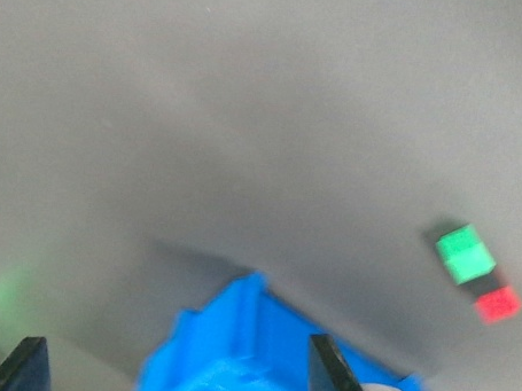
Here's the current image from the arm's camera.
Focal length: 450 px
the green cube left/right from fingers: 27.3 cm right
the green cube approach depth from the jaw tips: 28.7 cm
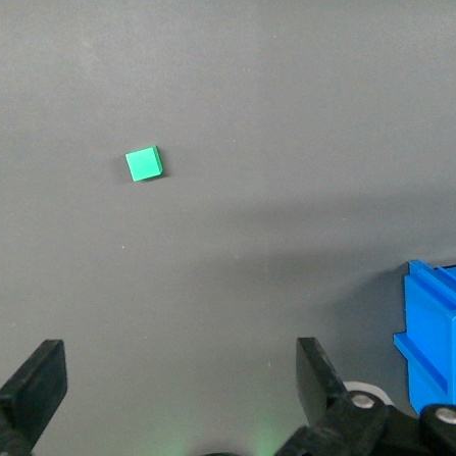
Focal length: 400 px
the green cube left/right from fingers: 6.9 cm left
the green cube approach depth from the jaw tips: 34.2 cm
